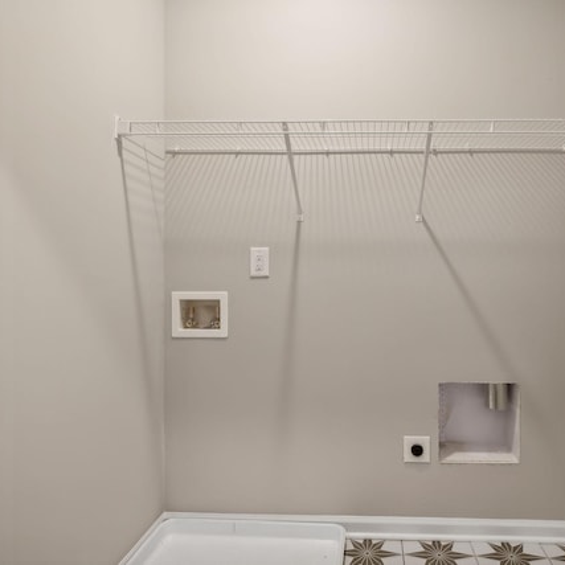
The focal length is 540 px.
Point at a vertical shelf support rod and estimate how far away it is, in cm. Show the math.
Location: (425, 171)
Edge pixels: (417, 221), (432, 122)
Size in the image = sqrt((432 - 417)^2 + (221 - 122)^2) = 100 px
Real size: about 32.0 cm
Depth = focal length * real size / size in the image = 540 * 32.0 / 100 = 172.8 cm
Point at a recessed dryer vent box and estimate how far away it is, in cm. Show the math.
Location: (479, 422)
Edge pixels: (439, 398), (519, 446)
Size in the image = sqrt((519 - 439)^2 + (446 - 398)^2) = 93 px
Real size: about 34.7 cm
Depth = focal length * real size / size in the image = 540 * 34.7 / 93 = 201.5 cm
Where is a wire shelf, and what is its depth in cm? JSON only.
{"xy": [376, 139], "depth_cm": 188.0}
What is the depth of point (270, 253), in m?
1.90
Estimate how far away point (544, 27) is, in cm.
185.7
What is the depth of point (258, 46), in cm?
188.1
